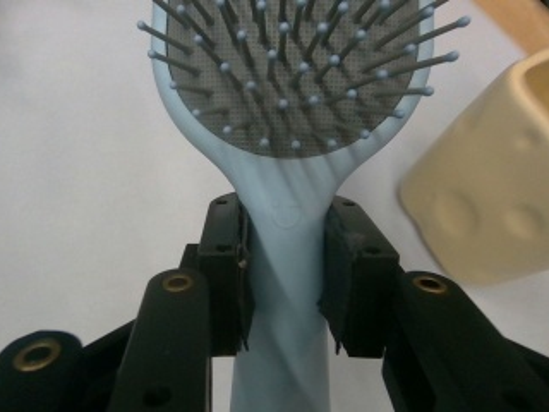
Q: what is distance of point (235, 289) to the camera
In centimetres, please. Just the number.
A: 7.4
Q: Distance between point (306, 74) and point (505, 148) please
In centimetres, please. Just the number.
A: 12.9
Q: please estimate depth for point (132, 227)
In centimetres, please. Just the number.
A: 22.2
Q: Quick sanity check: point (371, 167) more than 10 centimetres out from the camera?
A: yes
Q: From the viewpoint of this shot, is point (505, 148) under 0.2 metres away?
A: yes
